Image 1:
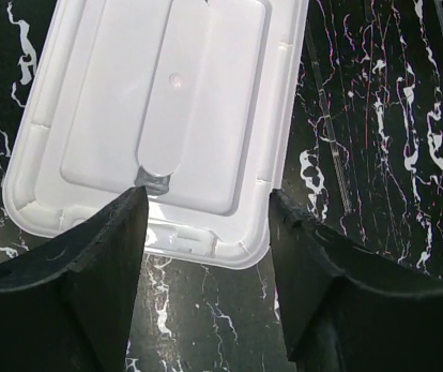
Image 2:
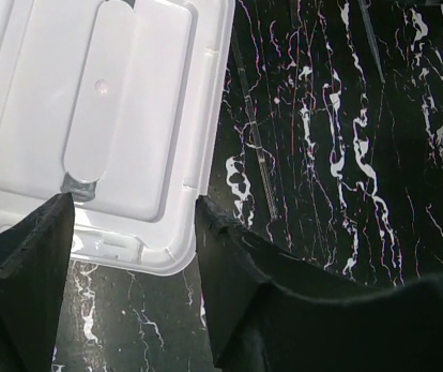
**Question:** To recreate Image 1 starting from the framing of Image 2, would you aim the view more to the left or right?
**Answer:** Left.

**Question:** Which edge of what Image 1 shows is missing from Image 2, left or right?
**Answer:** Left.

